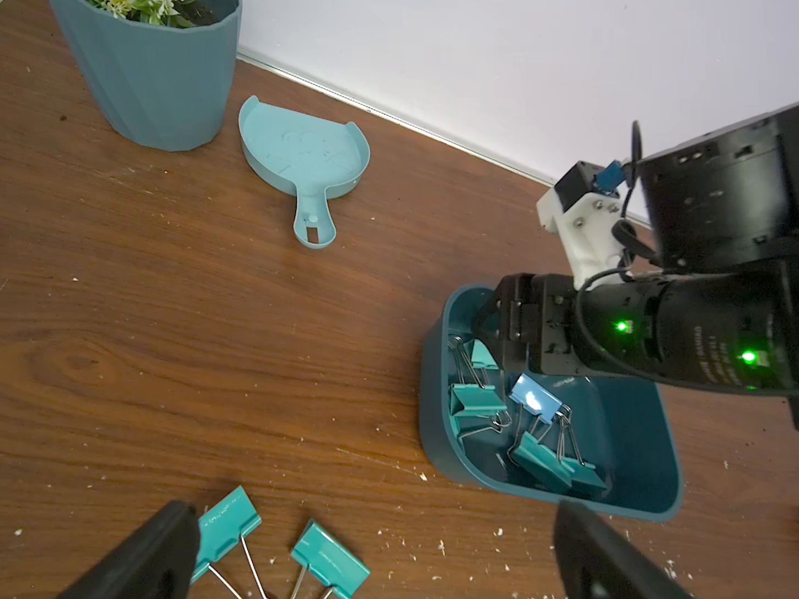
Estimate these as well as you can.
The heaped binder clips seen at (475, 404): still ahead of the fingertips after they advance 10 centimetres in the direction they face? yes
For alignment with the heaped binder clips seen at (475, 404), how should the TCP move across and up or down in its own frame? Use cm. It's 9.7 centimetres to the right and 15.2 centimetres down.
